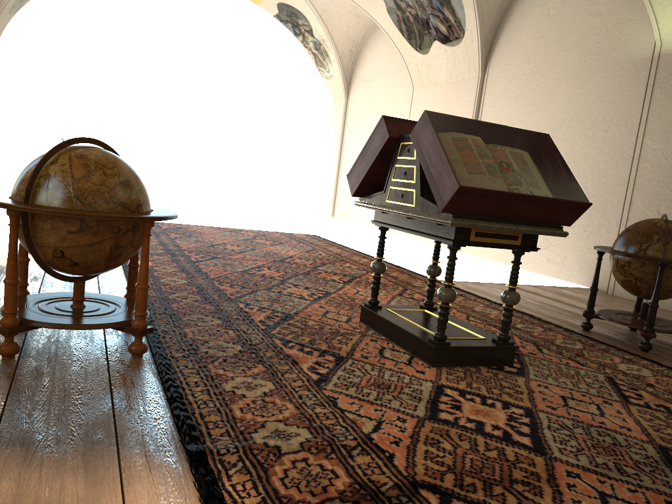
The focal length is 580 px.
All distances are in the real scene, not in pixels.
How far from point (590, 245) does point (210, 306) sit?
781cm

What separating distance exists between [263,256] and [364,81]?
485 inches

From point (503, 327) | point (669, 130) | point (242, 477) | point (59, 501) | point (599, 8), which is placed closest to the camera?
point (59, 501)

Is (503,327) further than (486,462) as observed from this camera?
Yes

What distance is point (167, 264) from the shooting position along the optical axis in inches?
296

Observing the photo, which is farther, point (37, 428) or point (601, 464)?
point (601, 464)

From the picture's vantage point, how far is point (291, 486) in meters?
2.53

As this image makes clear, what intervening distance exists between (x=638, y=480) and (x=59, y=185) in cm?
373

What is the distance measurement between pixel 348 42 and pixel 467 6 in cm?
730

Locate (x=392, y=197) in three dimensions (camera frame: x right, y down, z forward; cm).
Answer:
(49, -57, 501)

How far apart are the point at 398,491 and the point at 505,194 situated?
7.72 ft

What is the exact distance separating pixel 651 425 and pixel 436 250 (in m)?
2.53

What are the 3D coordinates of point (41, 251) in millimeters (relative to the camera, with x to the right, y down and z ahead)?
(-1911, -82, 3769)

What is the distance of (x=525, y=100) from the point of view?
12477 millimetres

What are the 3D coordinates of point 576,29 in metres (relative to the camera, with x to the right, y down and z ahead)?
(4.66, -4.54, 11.27)

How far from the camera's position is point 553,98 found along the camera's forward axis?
11.7 meters

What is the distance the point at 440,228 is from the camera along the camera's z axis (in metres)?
4.54

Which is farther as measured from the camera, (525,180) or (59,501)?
(525,180)

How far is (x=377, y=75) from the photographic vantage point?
18879mm

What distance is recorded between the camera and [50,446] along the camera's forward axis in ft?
8.76

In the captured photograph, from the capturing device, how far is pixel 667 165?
365 inches

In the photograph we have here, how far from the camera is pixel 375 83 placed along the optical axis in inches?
749

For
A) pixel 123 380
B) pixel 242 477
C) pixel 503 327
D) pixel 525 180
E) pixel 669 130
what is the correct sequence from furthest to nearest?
pixel 669 130
pixel 503 327
pixel 525 180
pixel 123 380
pixel 242 477
